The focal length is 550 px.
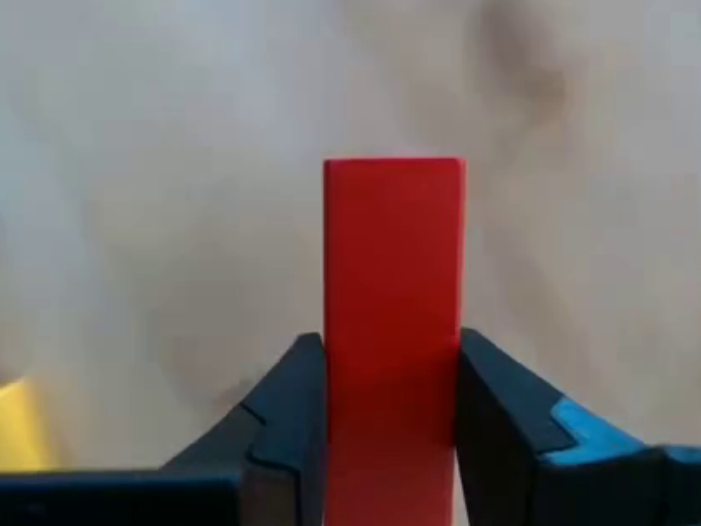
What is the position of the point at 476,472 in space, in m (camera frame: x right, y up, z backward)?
(0.018, -0.029, -0.077)

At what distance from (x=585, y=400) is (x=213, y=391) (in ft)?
0.330

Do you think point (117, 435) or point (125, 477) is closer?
point (125, 477)

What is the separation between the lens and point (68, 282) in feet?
0.459

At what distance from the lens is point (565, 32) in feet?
0.463

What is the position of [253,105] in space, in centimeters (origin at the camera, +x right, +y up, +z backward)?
(-2.5, 4.0, -13.9)

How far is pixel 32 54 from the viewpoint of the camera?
135 mm

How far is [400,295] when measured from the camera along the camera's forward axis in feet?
0.302

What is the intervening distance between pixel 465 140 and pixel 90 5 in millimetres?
102

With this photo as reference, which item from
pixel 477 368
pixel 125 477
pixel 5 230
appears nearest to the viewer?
pixel 125 477

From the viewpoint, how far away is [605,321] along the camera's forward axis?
5.83 inches

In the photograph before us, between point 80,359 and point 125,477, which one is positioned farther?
point 80,359

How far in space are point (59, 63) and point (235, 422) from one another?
11.4 centimetres

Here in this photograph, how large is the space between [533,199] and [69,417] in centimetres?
13.6

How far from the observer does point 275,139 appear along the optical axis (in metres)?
0.140

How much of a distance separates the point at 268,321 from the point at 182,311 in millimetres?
23

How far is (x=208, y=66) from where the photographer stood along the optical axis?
5.41 inches

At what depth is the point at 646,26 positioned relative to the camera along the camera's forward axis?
0.142 meters

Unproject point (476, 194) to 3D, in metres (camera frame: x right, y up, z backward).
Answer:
(0.033, 0.018, -0.144)

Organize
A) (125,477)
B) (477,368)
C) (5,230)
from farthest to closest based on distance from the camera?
1. (5,230)
2. (477,368)
3. (125,477)

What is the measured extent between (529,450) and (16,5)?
0.503ft

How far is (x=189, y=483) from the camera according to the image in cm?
3.5

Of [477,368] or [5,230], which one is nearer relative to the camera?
[477,368]
